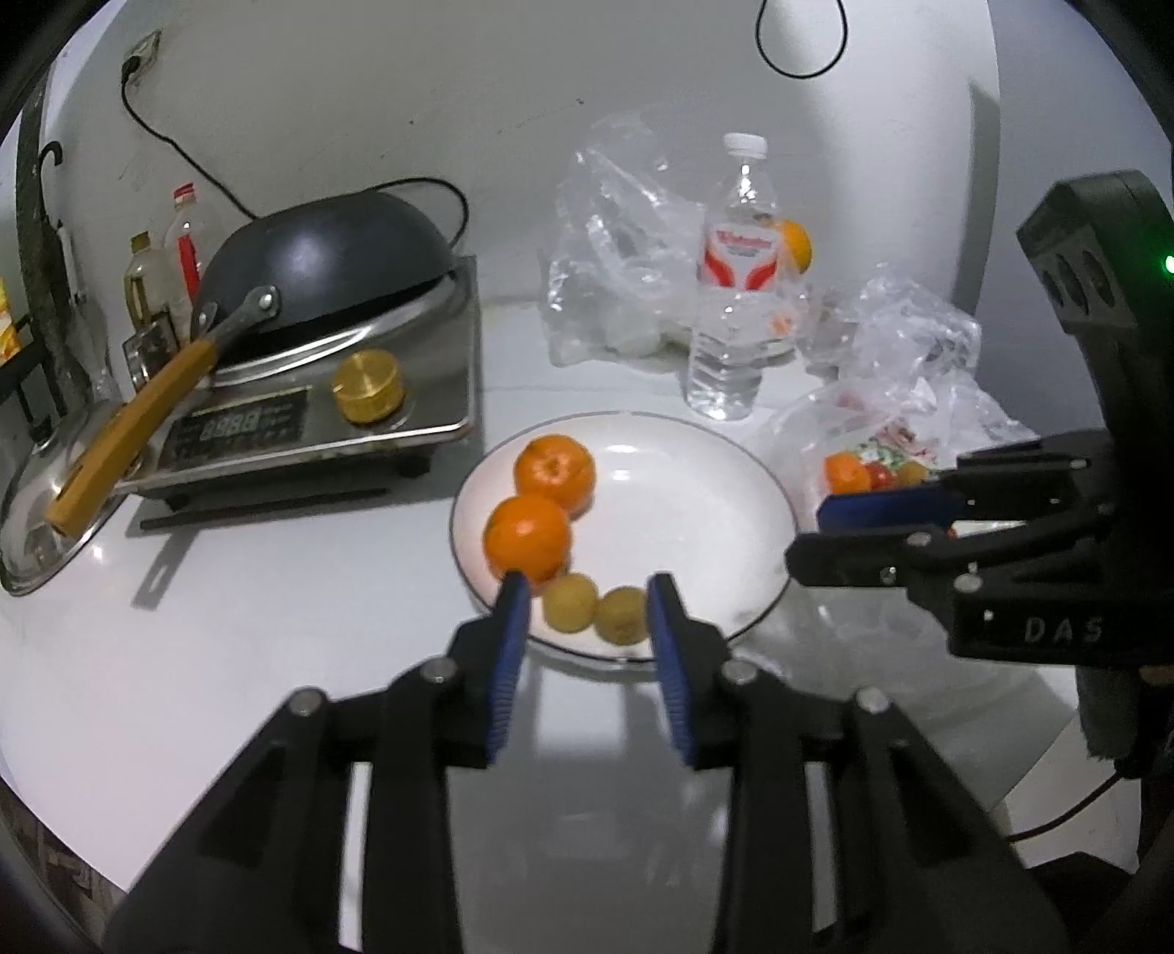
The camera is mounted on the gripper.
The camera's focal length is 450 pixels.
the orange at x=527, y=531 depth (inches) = 7.5
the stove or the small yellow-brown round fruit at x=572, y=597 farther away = stove
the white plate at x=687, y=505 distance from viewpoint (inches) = 10.3
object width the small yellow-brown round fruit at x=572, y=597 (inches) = 0.9
